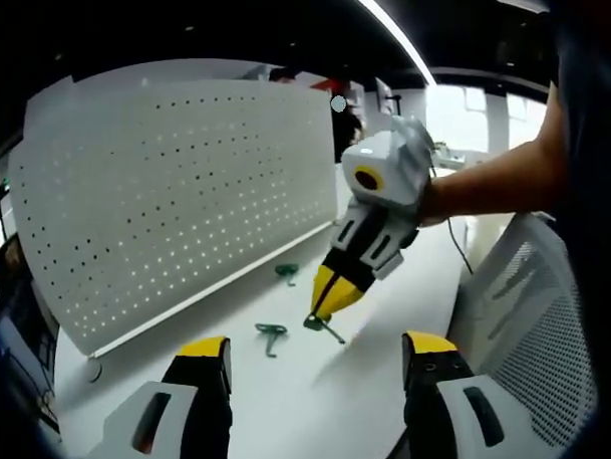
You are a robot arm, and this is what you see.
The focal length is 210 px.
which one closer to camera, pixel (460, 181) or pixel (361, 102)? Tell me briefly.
Pixel (460, 181).
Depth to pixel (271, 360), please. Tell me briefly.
I'd say 0.227 meters.
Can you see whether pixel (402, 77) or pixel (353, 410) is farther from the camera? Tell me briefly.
Pixel (402, 77), it's more distant.
